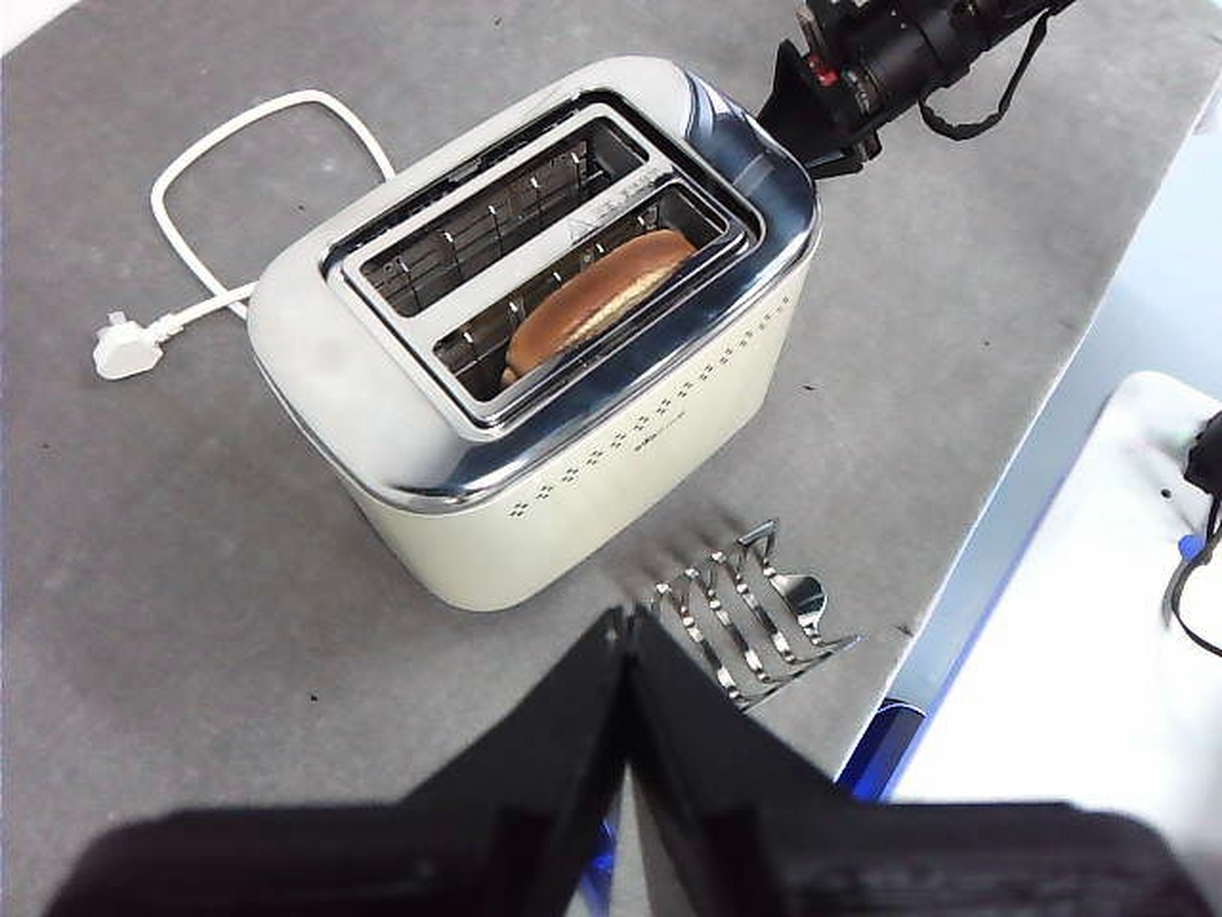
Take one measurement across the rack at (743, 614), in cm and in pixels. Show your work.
Real size ~ 8.5 cm
Edge pixels: (704, 554), (791, 680)
Size in pixels = sqrt((791 - 704)**2 + (680 - 554)**2) = 153 px
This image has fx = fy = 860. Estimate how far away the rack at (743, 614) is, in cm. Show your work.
Distance = focal length * real size / size in pixels = 860 * 8.5 / 153 = 47.8 cm
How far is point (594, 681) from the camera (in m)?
0.10
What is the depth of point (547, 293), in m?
0.39
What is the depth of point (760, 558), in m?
0.51
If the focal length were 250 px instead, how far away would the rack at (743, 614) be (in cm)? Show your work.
Distance = focal length * real size / size in pixels = 250 * 8.5 / 153 = 13.9 cm
